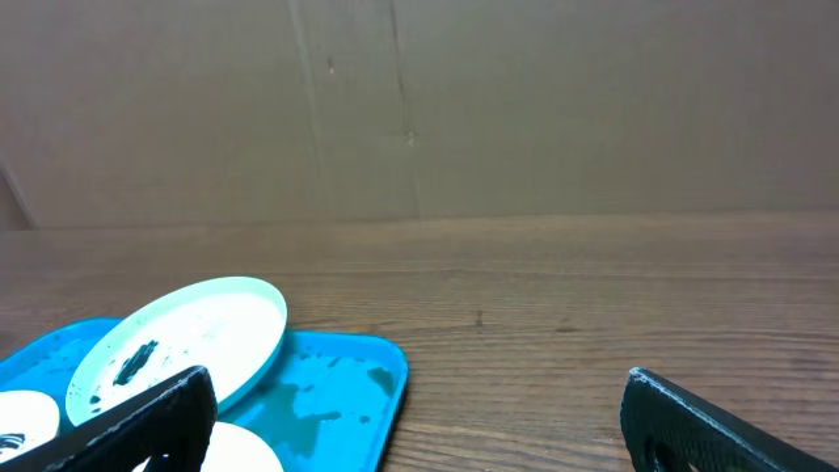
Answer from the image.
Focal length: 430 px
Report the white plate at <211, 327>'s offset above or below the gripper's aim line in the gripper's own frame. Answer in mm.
Down by 188 mm.
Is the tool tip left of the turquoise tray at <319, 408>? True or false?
False.
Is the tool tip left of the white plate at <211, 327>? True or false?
False.
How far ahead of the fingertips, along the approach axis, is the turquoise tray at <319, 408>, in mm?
Around 173 mm.
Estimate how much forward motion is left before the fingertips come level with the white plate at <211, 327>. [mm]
Around 272 mm.
